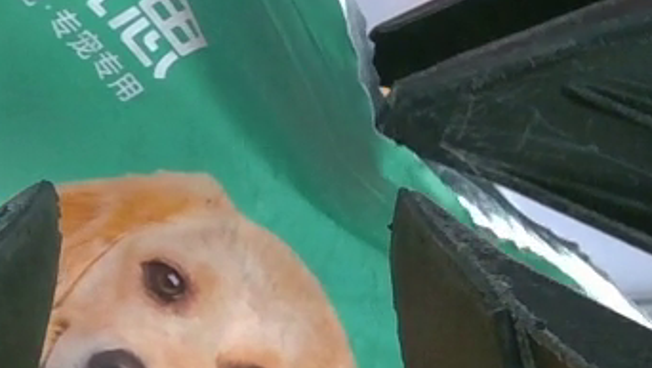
depth reading for point (555, 107) - 159 mm
depth reading for point (103, 46) - 181 mm
depth reading for point (237, 349) - 220 mm
depth reading for point (490, 359) - 99 mm
depth reading for point (513, 292) - 101 mm
depth reading for point (77, 218) - 209 mm
